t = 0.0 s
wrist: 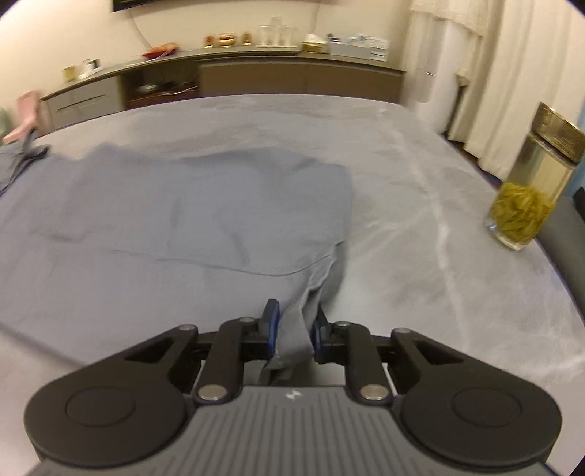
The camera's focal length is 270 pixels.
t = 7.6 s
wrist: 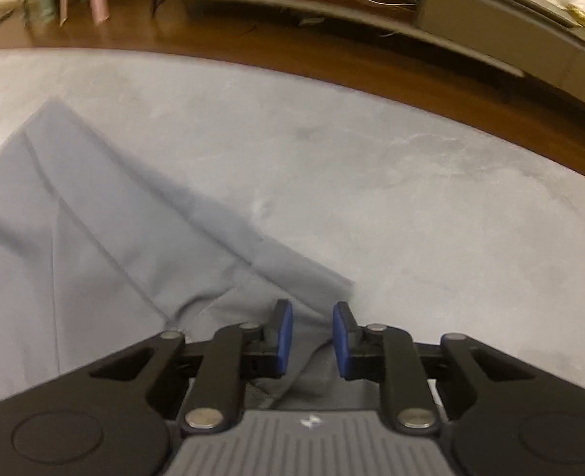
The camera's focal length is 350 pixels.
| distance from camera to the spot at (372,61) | 124.1 centimetres |
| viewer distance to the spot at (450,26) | 101.5 centimetres |
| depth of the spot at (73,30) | 136.9 centimetres |
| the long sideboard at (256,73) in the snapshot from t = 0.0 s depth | 126.1 centimetres |
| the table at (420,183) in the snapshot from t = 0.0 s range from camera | 27.6 centimetres |
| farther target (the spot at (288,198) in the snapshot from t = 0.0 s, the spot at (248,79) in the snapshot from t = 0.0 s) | the spot at (248,79) in the snapshot from t = 0.0 s |
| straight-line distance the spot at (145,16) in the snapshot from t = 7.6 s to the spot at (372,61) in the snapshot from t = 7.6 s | 114.1 centimetres |
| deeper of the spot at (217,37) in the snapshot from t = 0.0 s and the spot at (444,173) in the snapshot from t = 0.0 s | the spot at (217,37) in the snapshot from t = 0.0 s |
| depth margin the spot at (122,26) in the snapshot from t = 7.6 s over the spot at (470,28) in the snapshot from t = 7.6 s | 37.3 centimetres |
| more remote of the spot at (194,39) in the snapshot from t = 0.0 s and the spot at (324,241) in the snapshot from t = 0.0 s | the spot at (194,39) in the snapshot from t = 0.0 s |
